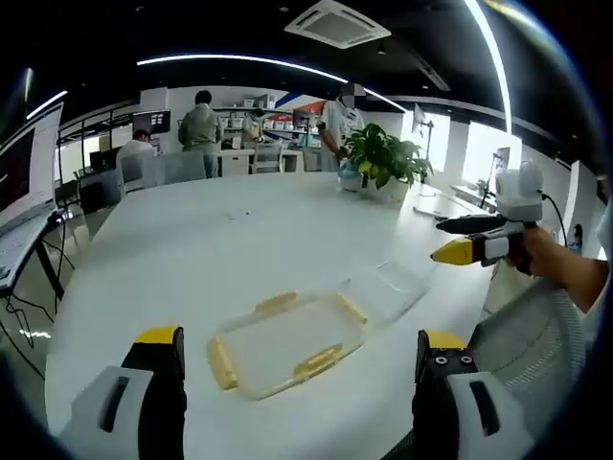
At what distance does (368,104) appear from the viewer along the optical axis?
240.95 inches

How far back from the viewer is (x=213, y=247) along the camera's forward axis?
39.5 cm

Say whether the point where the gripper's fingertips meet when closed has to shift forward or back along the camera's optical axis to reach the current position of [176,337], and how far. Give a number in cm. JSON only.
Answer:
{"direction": "back", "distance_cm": 4.2}

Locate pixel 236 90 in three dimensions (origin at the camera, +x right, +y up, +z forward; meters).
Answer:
(-2.010, 4.294, 4.564)

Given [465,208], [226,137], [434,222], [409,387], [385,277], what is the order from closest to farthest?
[409,387]
[385,277]
[434,222]
[465,208]
[226,137]

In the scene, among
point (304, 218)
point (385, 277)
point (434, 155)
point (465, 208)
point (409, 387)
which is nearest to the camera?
point (409, 387)

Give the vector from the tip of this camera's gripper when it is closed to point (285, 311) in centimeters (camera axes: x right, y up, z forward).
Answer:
(-2.4, -5.4, 14.4)

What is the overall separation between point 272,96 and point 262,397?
7.034 metres

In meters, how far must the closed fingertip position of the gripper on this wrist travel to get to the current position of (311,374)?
0.115

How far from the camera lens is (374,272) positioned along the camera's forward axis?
0.369 m

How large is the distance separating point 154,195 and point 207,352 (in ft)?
2.667

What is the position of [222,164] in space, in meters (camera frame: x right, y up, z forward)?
(-1.236, 1.095, 2.750)

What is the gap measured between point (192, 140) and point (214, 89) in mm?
3808

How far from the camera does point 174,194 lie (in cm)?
72.9

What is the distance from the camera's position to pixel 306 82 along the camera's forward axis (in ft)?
16.111

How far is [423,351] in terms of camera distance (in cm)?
7.8

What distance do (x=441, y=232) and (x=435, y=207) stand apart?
1.357 feet

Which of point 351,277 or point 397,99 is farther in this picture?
point 397,99

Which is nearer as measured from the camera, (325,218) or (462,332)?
(462,332)

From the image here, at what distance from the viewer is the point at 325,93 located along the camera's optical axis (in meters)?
5.112

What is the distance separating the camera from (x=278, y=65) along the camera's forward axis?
413.4cm

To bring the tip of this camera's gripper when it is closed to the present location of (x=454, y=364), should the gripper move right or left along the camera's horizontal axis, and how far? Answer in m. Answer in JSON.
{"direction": "right", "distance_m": 0.070}

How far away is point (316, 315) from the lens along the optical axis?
267 millimetres

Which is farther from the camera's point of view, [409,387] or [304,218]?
[304,218]

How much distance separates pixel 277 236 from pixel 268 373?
1.057ft

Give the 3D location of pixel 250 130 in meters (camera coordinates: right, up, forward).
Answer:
(-1.329, 2.605, 4.375)

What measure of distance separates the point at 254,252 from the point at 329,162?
1650 millimetres
